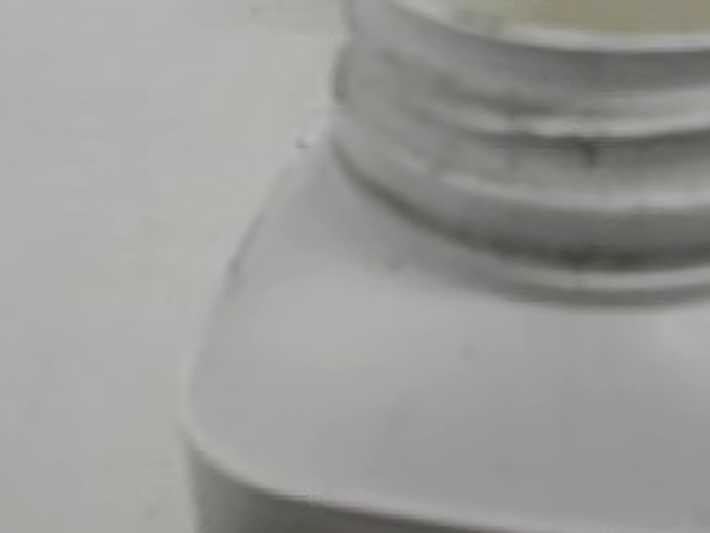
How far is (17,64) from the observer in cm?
29.4

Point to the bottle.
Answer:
(574, 430)

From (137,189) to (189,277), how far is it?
0.03 metres

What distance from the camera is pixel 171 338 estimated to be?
214 mm

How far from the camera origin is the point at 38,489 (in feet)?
0.61

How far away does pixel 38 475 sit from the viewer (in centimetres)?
19.0

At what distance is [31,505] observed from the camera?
185 millimetres

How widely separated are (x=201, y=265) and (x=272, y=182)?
1.21 inches

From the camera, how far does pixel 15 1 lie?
1.060ft

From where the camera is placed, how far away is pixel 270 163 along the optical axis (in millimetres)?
259

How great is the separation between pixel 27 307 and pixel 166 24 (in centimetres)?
11.5

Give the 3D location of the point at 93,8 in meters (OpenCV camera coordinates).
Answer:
(-0.068, -0.069, 0.319)

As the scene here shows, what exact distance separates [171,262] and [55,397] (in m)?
0.04

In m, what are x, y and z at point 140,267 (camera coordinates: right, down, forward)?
(-0.040, 0.000, 0.230)

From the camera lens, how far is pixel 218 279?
22.6 centimetres
